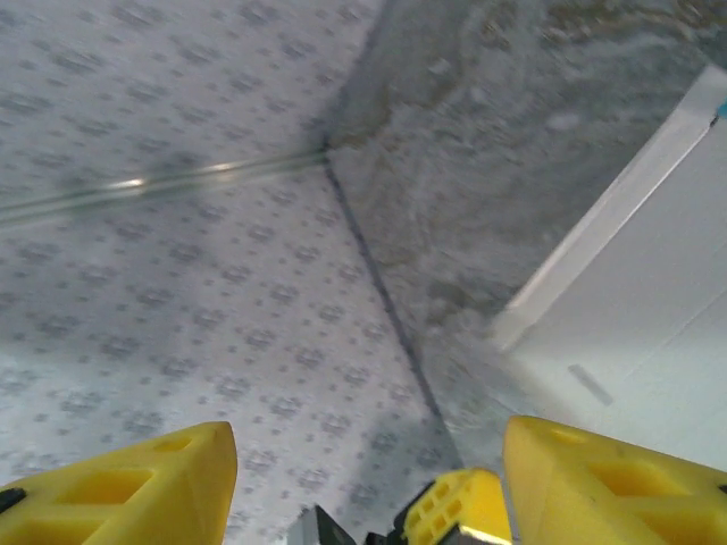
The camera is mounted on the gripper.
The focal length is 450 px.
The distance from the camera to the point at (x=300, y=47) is 59 centimeters.
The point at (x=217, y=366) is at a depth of 68 centimeters.
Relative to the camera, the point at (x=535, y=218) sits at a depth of 46 centimeters.
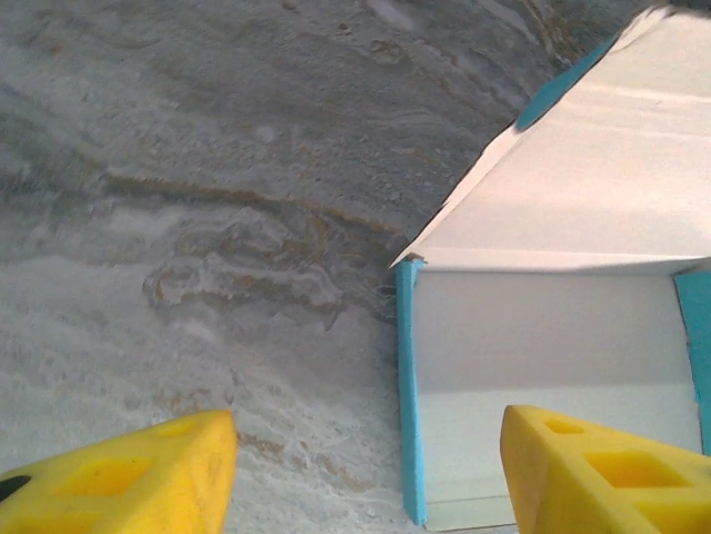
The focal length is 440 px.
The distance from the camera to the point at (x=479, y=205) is 17 centimeters.
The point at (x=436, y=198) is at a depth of 26 centimeters.
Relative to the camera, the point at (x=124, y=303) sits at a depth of 23 centimeters.
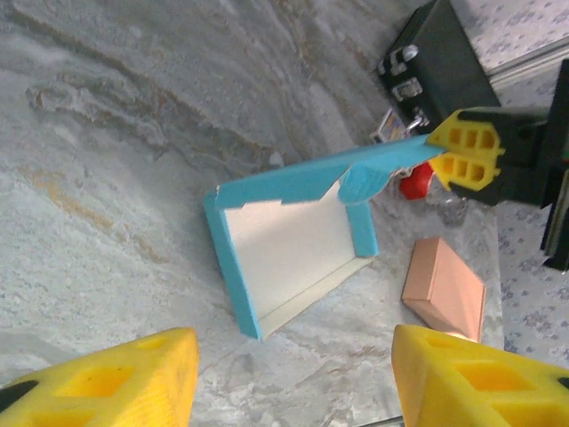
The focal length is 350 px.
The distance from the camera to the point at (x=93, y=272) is 26 centimeters.
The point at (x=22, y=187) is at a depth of 24 centimeters.
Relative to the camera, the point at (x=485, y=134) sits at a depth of 19 centimeters.
